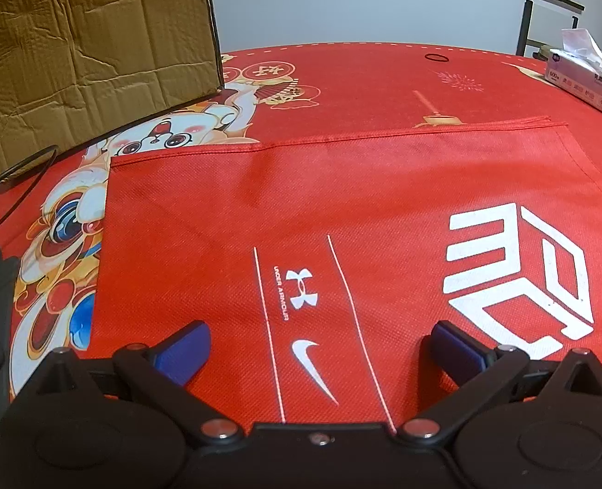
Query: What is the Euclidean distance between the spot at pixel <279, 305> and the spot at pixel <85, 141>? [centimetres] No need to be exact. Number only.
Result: 30
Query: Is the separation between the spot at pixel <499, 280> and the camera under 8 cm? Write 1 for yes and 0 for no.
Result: 0
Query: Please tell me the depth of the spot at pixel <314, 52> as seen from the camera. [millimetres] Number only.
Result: 466
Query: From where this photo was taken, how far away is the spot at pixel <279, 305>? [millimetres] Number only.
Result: 164
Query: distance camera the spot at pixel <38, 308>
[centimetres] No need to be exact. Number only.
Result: 18
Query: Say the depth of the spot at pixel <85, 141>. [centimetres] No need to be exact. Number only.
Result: 31
